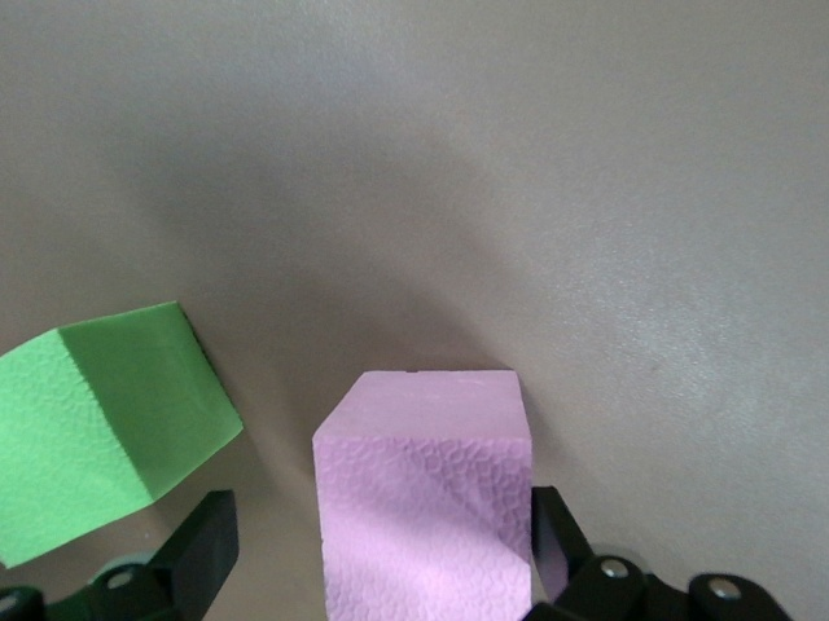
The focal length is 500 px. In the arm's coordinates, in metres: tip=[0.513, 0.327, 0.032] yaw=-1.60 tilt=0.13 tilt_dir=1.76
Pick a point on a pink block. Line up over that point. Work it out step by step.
Pink block: pixel (426, 492)
Spot straight below the gripper: (384, 494)
Gap right in the image ≈ 0.017 m
Gap up in the image ≈ 0.016 m
Image right, in the arm's axes = (cos(yaw), sin(yaw)) = (cos(-1.60), sin(-1.60)) = (-0.029, -1.000)
Image up, in the arm's axes = (-sin(yaw), cos(yaw)) = (1.000, -0.029)
Move = gap right · image right + gap up · image up = 0.017 · (-0.029, -1.000) + 0.016 · (1.000, -0.029) = (0.016, -0.017) m
Target = tip + move = (0.513, 0.327) + (0.016, -0.017) = (0.529, 0.310) m
Length of the move = √(0.016² + (-0.017)²) = 0.023 m
Lined up before the move (within 0.02 m)? 0.023 ≥ 0.02, so no
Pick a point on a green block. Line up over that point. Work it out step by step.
Green block: pixel (112, 426)
Spot straight below the gripper: (384, 494)
Gap right in the image ≈ -0.080 m
Gap up in the image ≈ 0.029 m
Image right, in the arm's axes = (cos(yaw), sin(yaw)) = (cos(-1.60), sin(-1.60)) = (-0.029, -1.000)
Image up, in the arm's axes = (-sin(yaw), cos(yaw)) = (1.000, -0.029)
Move = gap right · image right + gap up · image up = -0.080 · (-0.029, -1.000) + 0.029 · (1.000, -0.029) = (0.031, 0.079) m
Target = tip + move = (0.513, 0.327) + (0.031, 0.079) = (0.544, 0.406) m
Length of the move = √(0.031² + 0.079²) = 0.085 m
Lined up before the move (within 0.02 m)? 0.085 ≥ 0.02, so no
